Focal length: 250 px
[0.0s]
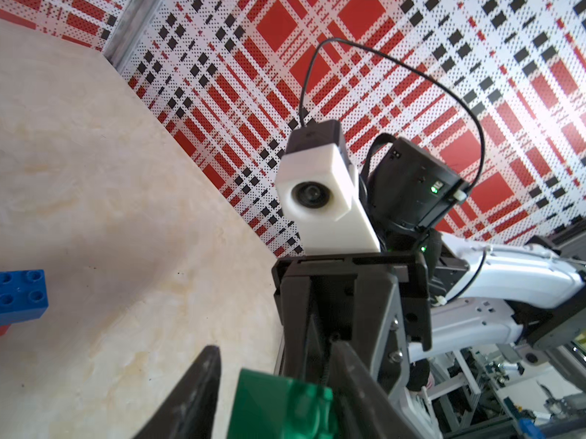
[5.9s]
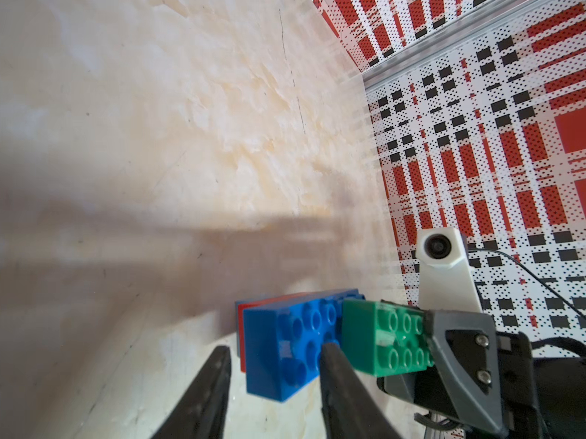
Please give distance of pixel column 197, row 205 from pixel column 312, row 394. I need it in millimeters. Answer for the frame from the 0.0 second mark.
478
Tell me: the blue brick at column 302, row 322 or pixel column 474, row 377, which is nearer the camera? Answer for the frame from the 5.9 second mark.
blue brick at column 302, row 322
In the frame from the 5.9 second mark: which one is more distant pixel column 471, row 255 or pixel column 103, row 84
pixel column 471, row 255
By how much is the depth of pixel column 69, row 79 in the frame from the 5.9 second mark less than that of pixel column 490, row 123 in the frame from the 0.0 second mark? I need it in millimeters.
460
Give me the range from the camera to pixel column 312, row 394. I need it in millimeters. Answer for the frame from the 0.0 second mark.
71
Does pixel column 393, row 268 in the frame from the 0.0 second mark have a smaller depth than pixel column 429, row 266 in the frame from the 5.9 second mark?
yes
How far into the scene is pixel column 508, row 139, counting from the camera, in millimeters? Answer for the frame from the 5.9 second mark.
521
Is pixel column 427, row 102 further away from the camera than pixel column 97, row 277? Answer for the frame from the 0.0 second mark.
yes
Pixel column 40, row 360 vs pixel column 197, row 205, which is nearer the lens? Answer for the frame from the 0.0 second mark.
pixel column 40, row 360
